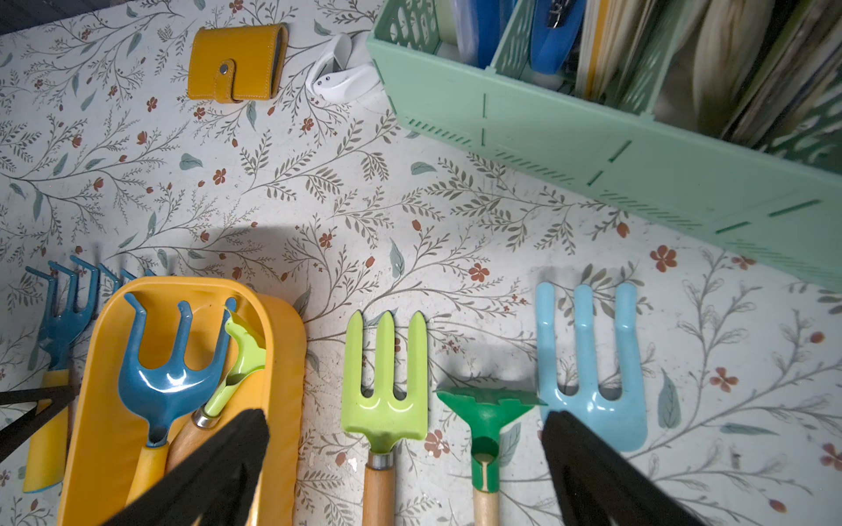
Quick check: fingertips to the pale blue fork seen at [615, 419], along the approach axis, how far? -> 0.071m forward.
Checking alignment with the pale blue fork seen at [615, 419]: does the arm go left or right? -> For the pale blue fork seen at [615, 419], it's right.
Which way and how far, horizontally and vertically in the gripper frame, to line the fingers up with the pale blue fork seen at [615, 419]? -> The alignment correction needed for the pale blue fork seen at [615, 419] in gripper coordinates is 0.139m right and 0.092m down.
